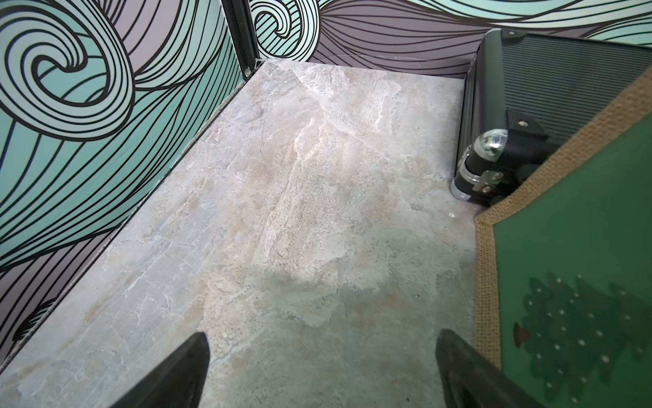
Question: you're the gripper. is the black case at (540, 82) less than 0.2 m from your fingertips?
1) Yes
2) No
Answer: 2) No

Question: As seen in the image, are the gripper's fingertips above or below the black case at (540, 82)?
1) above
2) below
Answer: 2) below

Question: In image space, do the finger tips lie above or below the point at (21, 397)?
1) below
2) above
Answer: 2) above

